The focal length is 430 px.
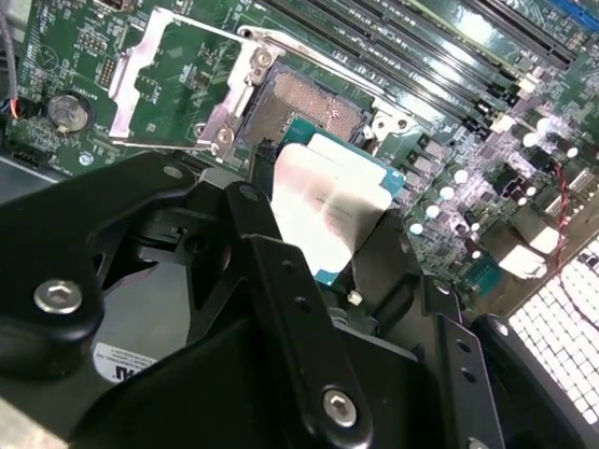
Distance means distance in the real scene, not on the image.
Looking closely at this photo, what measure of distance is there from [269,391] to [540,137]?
0.23 metres

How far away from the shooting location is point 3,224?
68 mm

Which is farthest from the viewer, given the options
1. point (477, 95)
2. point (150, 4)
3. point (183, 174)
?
point (477, 95)

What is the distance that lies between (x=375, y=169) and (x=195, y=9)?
12.6 centimetres

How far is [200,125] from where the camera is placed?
23.2cm

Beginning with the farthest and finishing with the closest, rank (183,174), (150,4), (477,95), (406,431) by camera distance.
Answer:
(477,95), (150,4), (183,174), (406,431)

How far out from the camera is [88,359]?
0.07m

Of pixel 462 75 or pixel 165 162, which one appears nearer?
pixel 165 162

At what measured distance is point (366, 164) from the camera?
14.5 cm

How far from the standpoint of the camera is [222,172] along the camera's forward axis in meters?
0.13

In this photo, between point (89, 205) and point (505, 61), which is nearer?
point (89, 205)

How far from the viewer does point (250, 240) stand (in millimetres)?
90

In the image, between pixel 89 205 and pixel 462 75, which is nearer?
pixel 89 205

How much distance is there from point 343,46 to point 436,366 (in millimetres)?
170

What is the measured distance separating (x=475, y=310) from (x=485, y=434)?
0.745ft

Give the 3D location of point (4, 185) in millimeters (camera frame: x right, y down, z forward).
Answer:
(-155, -20, 218)

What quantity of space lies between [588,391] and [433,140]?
0.14m

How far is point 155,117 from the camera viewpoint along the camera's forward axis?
0.23 meters

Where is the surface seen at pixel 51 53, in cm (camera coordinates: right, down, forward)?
(-12.5, -8.6, 21.0)

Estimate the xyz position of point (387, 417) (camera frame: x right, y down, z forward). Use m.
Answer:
(0.015, 0.034, 0.074)

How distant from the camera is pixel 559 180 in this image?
0.799 feet

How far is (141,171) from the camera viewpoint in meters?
0.10
